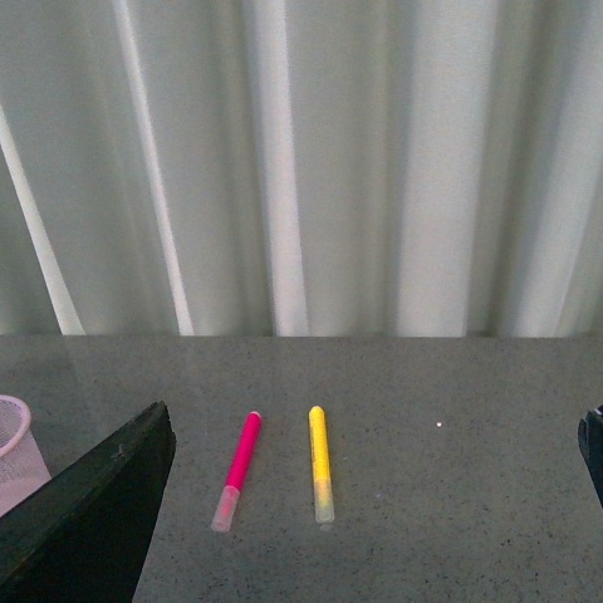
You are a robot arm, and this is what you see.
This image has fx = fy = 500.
Question: How far the fingers are from the pink pen at column 222, row 518? [inches]
Answer: I estimate 14.4 in.

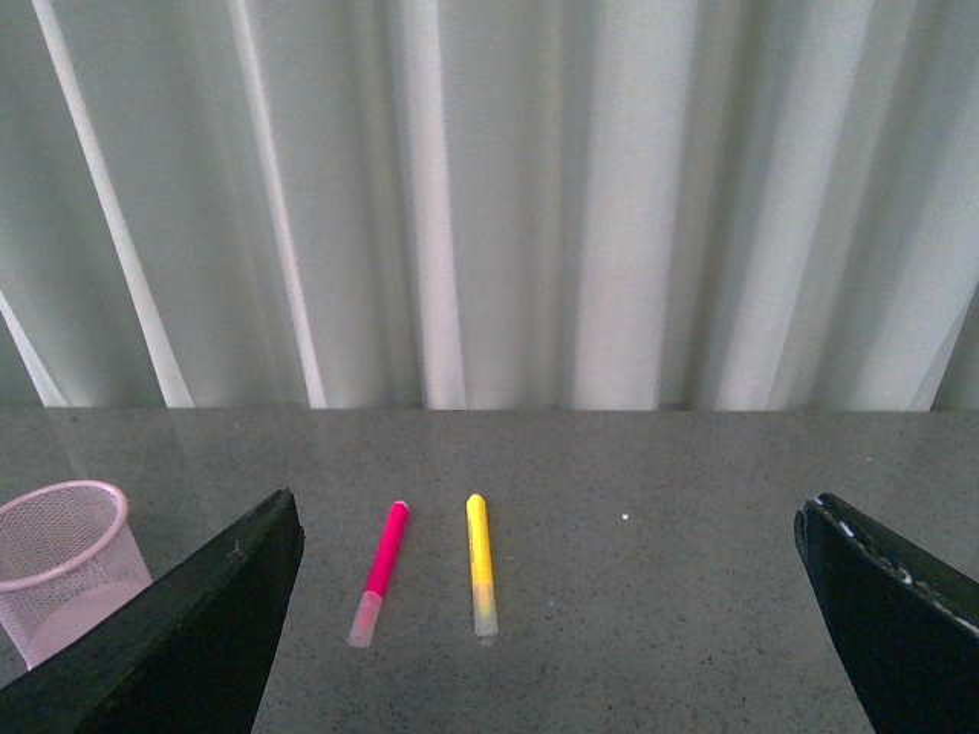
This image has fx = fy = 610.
Question: How far the fingers are from the pink pen at column 375, row 587? [inches]
Answer: I estimate 15.0 in.

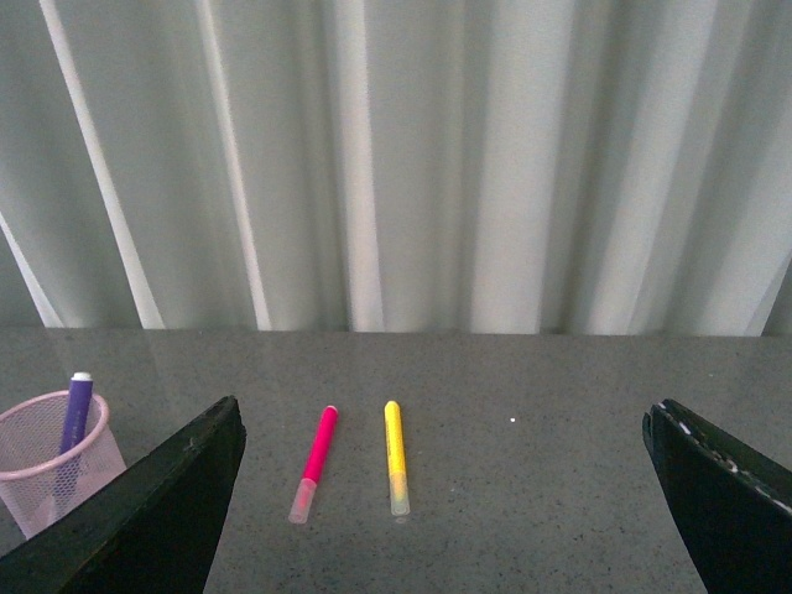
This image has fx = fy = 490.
Question: How far the fingers are from the pink pen at column 298, row 516? [inches]
Answer: I estimate 14.0 in.

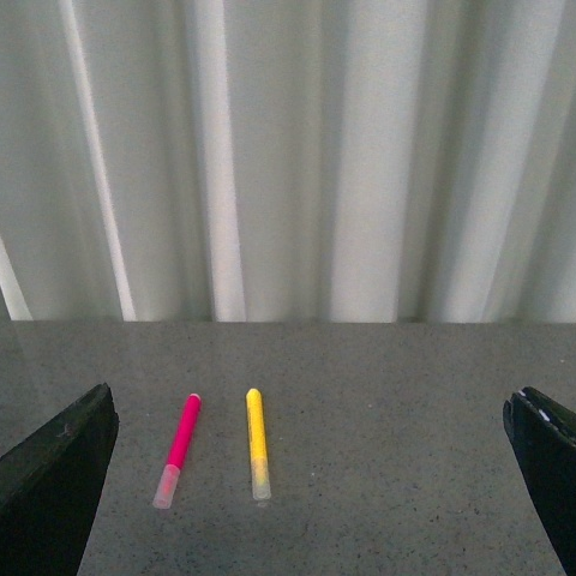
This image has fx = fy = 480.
Question: How far the fingers are from the pink pen at column 169, row 479? [inches]
Answer: I estimate 14.6 in.

